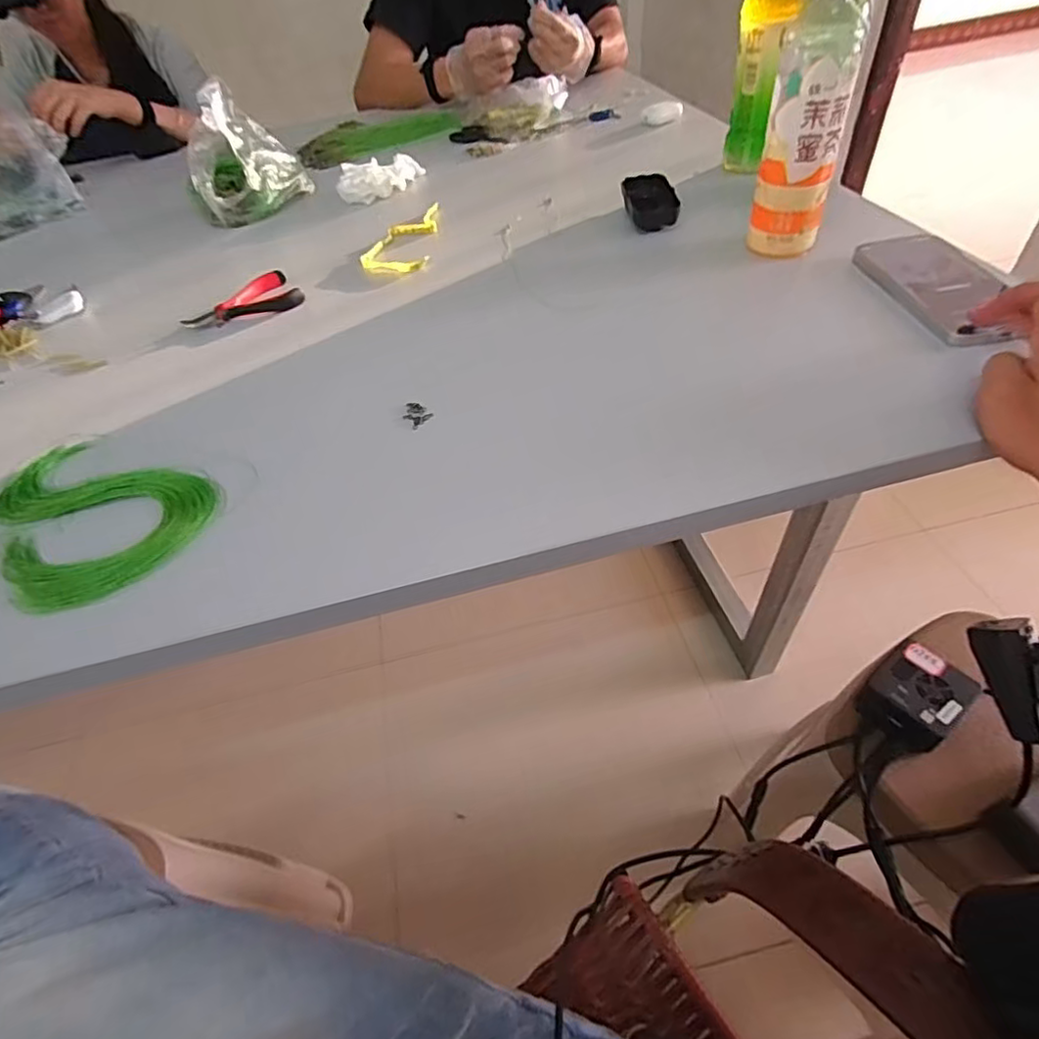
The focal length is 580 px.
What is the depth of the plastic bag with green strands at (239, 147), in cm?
76.1
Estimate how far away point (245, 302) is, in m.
0.597
